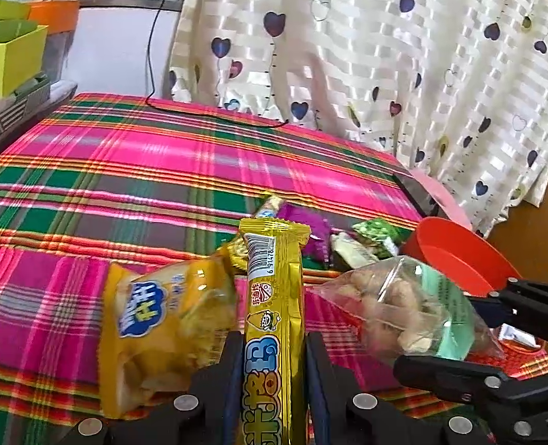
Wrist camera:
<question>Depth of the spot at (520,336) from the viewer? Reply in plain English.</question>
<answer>Somewhere near 23.7 cm.</answer>
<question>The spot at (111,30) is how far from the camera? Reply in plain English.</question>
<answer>Looks like 60.4 cm.</answer>
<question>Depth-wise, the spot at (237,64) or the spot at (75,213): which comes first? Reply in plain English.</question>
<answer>The spot at (75,213) is closer to the camera.</answer>
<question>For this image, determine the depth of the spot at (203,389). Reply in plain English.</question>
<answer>Looks like 8.0 cm.</answer>
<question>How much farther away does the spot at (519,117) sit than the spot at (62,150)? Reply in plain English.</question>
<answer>40.3 cm behind.</answer>
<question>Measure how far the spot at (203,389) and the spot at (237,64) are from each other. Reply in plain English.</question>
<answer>My estimate is 74.5 cm.</answer>
